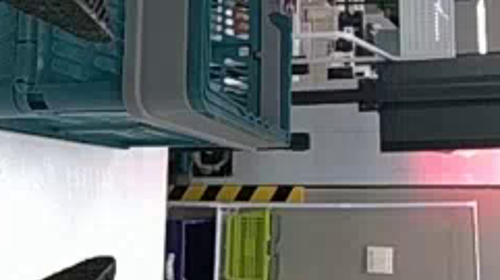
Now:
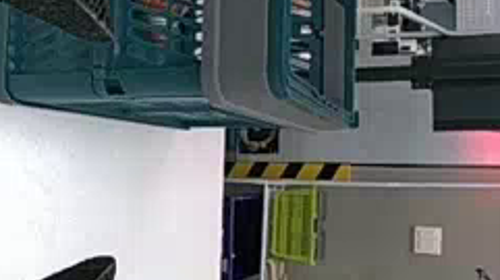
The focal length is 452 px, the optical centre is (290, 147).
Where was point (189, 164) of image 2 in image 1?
[129, 182]
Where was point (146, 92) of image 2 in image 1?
[69, 106]
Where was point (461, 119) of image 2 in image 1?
[407, 140]
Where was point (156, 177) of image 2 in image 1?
[92, 196]
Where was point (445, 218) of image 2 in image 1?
[396, 238]
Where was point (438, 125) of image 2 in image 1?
[386, 146]
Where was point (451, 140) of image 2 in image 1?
[400, 160]
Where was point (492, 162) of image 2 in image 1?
[439, 182]
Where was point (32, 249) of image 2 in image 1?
out of view
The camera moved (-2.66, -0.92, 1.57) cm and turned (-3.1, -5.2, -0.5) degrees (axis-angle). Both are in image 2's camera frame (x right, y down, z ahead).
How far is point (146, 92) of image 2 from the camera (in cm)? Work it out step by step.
In image 1: (69, 106)
Lens distortion: small
Corrected for the turn = (69, 106) rotated by (3.1, 5.2, 0.5) degrees = (117, 82)
Parallax in x = 117 - 146 = -29 px
Pixels from centre = 117 - 290 = -173 px
Depth = (focal length * move right - pixels from centre * move ahead) / parallax = (452 * (-2.66) - (-173) * 1.57) / (-29) = (-1202.32 - (-271.61)) / (-29) = -930.71 / (-29) = 32.1 cm
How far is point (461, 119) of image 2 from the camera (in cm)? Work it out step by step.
In image 1: (407, 140)
Lens distortion: small
Corrected for the turn = (407, 140) rotated by (3.1, 5.2, 0.5) degrees = (452, 116)
Parallax in x = 452 - 461 = -9 px, too small to triangulate
Depth: about 152.1 cm
